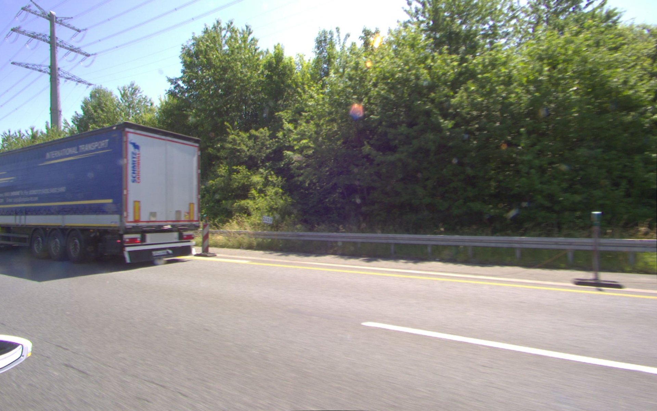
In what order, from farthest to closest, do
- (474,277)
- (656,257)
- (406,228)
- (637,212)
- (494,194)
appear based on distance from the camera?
(406,228)
(494,194)
(637,212)
(656,257)
(474,277)

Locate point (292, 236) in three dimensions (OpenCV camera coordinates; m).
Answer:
(-1.56, 1.02, 14.49)

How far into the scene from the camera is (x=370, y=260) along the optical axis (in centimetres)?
1111

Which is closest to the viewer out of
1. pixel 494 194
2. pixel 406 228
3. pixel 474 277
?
pixel 474 277

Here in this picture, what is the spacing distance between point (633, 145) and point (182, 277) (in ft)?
50.3

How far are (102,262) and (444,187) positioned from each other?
1468 centimetres

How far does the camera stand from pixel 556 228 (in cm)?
1258

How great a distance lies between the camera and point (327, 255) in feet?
41.5

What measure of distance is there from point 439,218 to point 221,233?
1062 centimetres

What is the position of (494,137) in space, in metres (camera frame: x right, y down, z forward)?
(6.20, -2.66, 12.56)

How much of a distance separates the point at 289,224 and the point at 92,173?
911cm

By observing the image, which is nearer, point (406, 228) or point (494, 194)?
point (494, 194)

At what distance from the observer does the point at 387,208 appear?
58.6 feet

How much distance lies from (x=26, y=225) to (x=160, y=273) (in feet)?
25.8

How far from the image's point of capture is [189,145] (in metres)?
10.7

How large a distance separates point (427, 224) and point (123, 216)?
37.7 ft

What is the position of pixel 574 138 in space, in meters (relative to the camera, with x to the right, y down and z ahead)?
(8.57, -2.44, 11.71)

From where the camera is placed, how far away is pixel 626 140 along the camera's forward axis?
11.0m

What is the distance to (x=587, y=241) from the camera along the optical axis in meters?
9.29

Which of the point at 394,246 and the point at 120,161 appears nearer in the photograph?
the point at 120,161

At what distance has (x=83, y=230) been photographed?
1062 centimetres

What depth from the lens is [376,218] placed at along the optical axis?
58.8 ft

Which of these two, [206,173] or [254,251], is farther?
[254,251]
